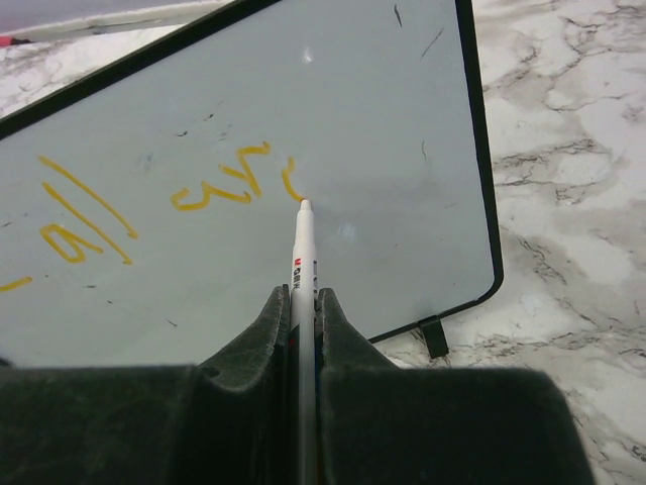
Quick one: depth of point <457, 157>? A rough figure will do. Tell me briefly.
Depth: 17 centimeters.
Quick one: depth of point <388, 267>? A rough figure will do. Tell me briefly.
Depth: 21 centimeters.
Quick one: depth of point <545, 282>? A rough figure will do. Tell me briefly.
Depth: 27 centimeters.
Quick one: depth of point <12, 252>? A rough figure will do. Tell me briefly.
Depth: 17 centimeters.
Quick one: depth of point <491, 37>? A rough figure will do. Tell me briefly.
Depth: 36 centimeters.
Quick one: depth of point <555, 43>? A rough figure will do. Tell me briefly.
Depth: 34 centimeters.
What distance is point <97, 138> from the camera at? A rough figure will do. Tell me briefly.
Roughly 15 centimeters.
